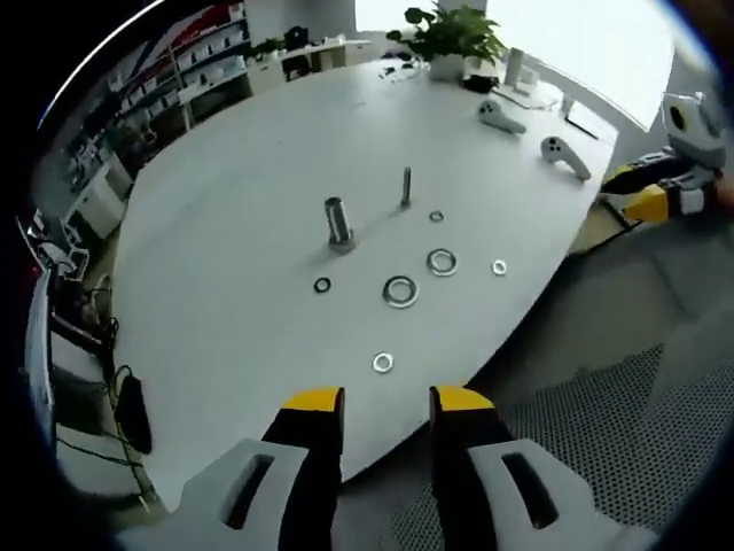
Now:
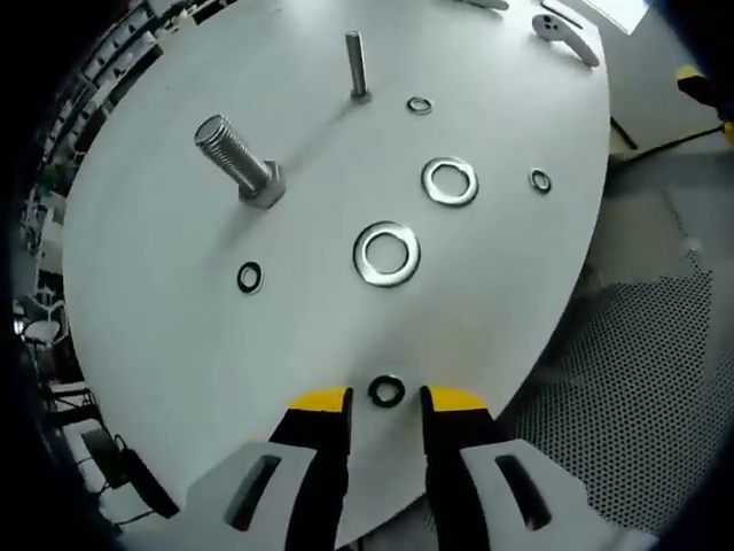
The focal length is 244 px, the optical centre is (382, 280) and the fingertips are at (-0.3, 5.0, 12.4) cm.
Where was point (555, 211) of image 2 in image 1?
[505, 287]
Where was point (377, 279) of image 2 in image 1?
[393, 303]
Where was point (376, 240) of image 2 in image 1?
[397, 284]
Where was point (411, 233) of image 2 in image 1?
[416, 284]
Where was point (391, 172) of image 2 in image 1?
[413, 252]
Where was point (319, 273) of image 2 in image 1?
[363, 293]
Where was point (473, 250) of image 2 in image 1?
[447, 300]
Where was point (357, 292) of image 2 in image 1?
[380, 307]
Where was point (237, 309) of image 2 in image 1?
[310, 301]
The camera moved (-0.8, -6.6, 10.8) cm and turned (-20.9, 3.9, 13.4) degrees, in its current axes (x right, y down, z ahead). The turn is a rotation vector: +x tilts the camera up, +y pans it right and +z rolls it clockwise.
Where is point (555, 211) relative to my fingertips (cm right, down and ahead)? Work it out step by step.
Same point in image 1: (505, 287)
Lens distortion: too large to triangulate
Estimated depth ≈ 13.3 cm
Right of the camera ≈ 12.1 cm
Down from the camera ≈ -4.8 cm
Offset = (right, down, depth) − fingertips = (12.1, -4.8, 13.3) − (-0.3, 5.0, 12.4) = (12.4, -9.8, 0.9) cm
Between the fingers? no
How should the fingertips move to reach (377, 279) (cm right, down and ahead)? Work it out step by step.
Same point in image 1: (393, 303)
Lens distortion: small
Without the rotation = (393, 303) rotated by (20.9, -3.9, -13.4) degrees = (371, 212)
Parallax in y = 212 − 279 = -67 px
Pixels from centre = 212 − 280 = -68 px
Depth = (focal length × move down − pixels from centre × move ahead) / parallax = (244 × (-6.6) − (-68) × 10.8) / (-67) = (-1610.4 − (-734.4)) / (-67) = -876 / (-67) = 13.1 cm
Right of the camera = (x − centre x) × depth / focal length = (377 − 382) × 13.1 / 244 = -0.3 cm
Down from the camera = (y − centre y) × depth / focal length = (279 − 280) × 13.1 / 244 = -0.1 cm
Offset = (right, down, depth) − fingertips = (-0.3, -0.1, 13.1) − (-0.3, 5.0, 12.4) = (0.0, -5.1, 0.7) cm
Between the fingers? no
